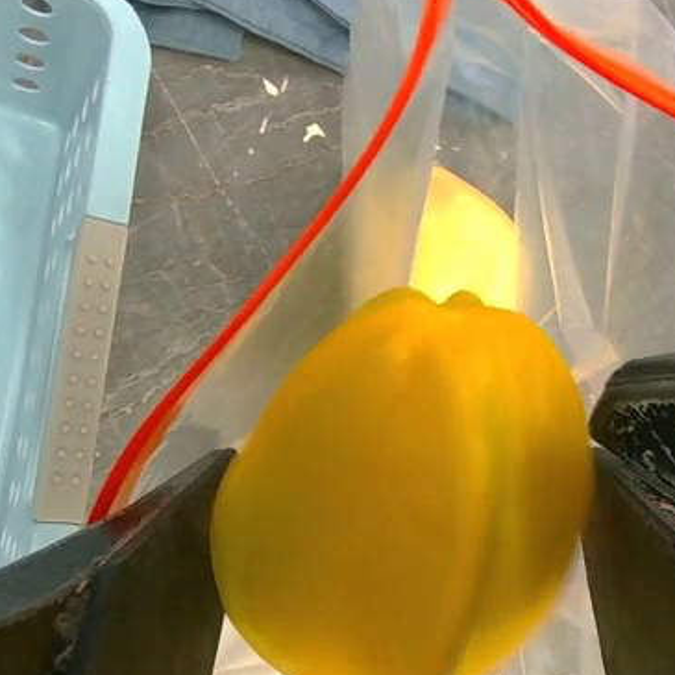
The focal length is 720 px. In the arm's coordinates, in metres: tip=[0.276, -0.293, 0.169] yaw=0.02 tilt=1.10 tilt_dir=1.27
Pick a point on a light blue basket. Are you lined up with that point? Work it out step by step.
Light blue basket: pixel (13, 63)
Where the gripper would land if lowered straight down: (406, 465)
Error right in the image ≈ -0.074 m
Error up in the image ≈ 0.124 m
Image right, in the arm's axes = (cos(yaw), sin(yaw)) = (cos(0.02), sin(0.02)) = (1.000, 0.020)
Image up, in the arm's axes = (-sin(yaw), cos(yaw)) = (-0.020, 1.000)
Move = error right × image right + error up × image up = -0.074 × (1.000, 0.020) + 0.124 × (-0.020, 1.000) = (-0.076, 0.123) m
New position = tip + move = (0.276, -0.293) + (-0.076, 0.123) = (0.200, -0.170) m
Length of the move = √((-0.076)² + 0.123²) = 0.145 m
Lined up (within 0.02 m)? 0.145 ≥ 0.02, so no
